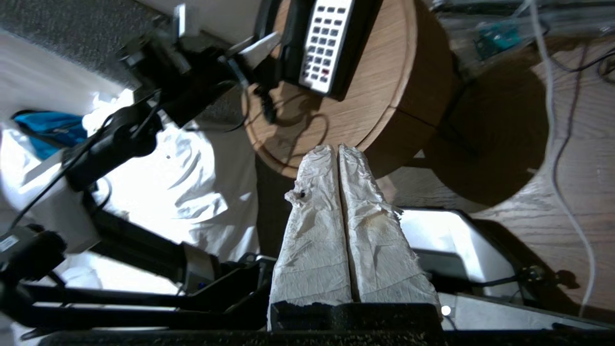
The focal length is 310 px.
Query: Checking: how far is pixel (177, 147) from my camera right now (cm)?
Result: 89.2 cm
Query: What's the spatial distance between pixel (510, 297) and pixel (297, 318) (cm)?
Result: 73.4 cm
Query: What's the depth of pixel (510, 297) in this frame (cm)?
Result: 63.0 cm
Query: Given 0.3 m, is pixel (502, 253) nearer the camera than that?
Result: No
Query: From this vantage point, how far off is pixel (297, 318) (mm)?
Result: 69 mm
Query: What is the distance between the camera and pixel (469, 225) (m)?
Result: 0.689 m
